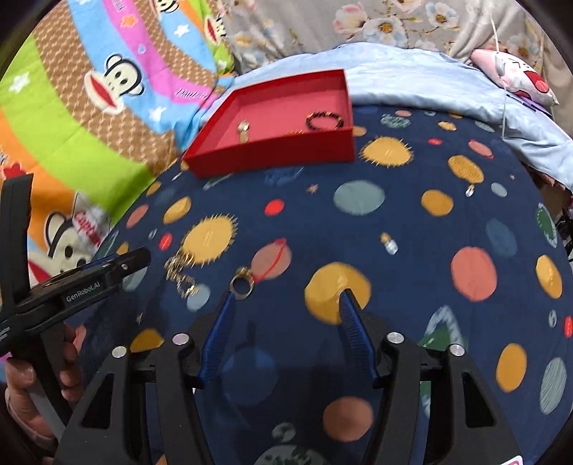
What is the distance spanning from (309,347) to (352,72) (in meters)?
0.68

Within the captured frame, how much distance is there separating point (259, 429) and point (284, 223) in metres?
0.18

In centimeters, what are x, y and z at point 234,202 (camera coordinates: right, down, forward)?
(-6.3, -4.6, 25.4)

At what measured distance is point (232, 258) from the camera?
0.657 ft

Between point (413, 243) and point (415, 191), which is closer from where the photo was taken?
point (413, 243)

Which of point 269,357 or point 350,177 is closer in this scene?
point 269,357

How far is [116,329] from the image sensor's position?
0.18 metres

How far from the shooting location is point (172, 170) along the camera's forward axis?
39.0 cm

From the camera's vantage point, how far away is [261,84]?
376 mm

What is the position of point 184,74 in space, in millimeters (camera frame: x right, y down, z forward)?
(-355, -571, 538)

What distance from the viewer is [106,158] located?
12.69 inches

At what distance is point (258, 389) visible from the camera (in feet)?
0.40

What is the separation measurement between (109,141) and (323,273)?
523mm

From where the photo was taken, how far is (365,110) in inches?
13.66

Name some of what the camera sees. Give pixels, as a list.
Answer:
- gold ring [242, 285]

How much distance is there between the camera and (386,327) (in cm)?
8.2

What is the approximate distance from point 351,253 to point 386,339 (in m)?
0.10
